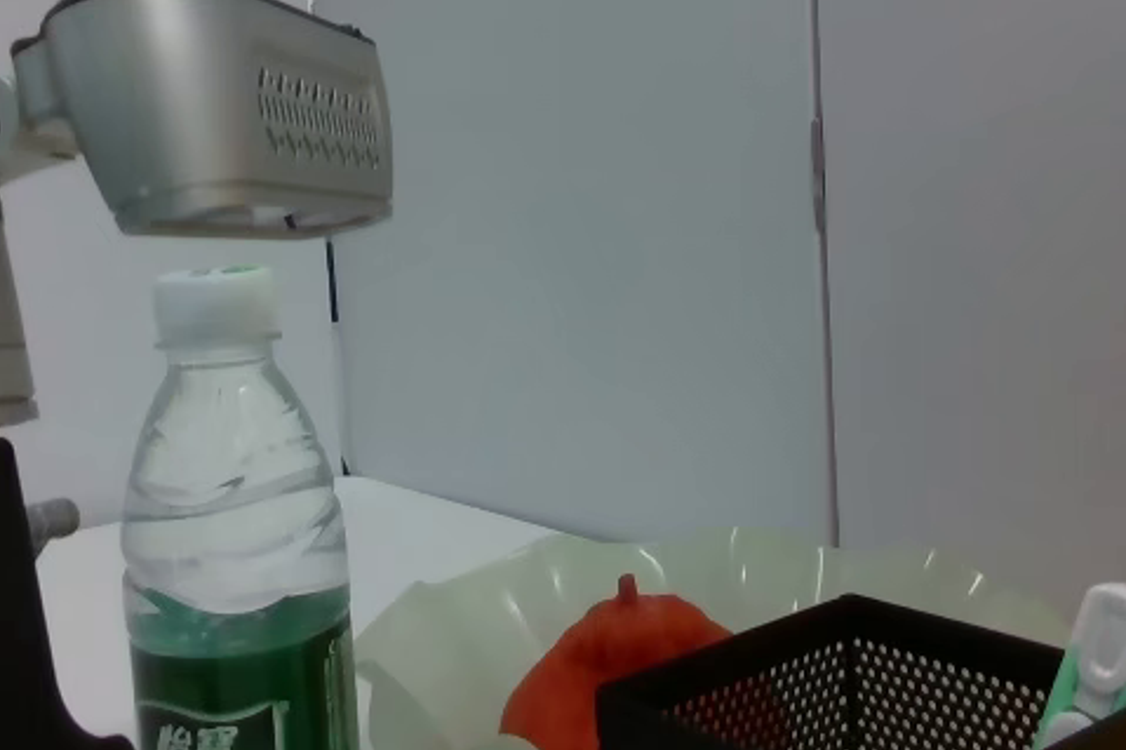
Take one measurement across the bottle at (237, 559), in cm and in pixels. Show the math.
Real span ≈ 5.8 cm
Edges: (126, 566), (346, 553)
Span in pixels = √((346 - 126)² + (566 - 553)²) = 220 px
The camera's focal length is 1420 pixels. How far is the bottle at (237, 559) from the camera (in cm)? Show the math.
Depth = focal length · real span / span in pixels = 1420 · 5.8 / 220 = 37.4 cm
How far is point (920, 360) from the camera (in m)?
0.58
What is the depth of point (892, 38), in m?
0.57
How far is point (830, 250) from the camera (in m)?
0.61
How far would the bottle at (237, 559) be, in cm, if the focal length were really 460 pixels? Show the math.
Depth = focal length · real span / span in pixels = 460 · 5.8 / 220 = 12.1 cm
